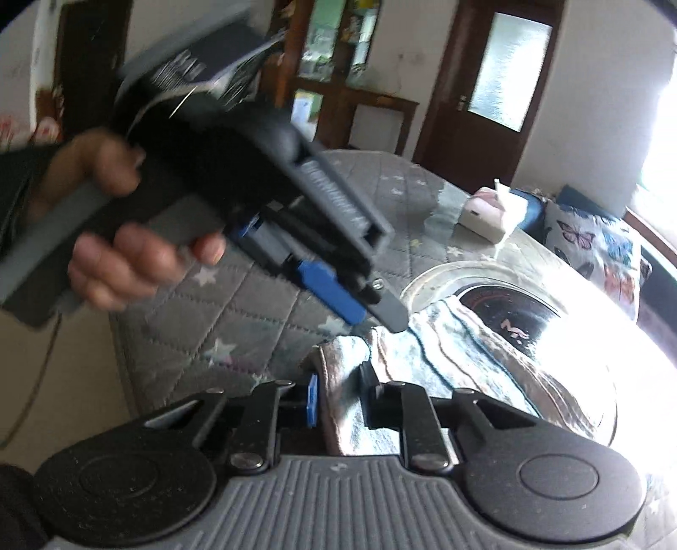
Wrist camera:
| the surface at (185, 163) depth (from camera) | 0.119 metres |
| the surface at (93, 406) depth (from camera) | 0.163 metres |
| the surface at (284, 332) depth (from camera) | 0.254 metres |
